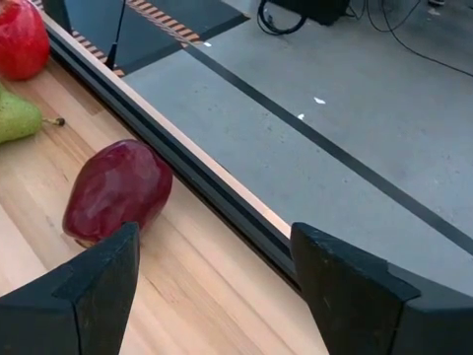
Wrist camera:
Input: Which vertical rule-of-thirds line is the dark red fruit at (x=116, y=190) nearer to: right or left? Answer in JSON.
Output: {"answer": "left"}
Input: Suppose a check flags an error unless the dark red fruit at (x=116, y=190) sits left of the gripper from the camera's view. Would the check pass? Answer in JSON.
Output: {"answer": "yes"}
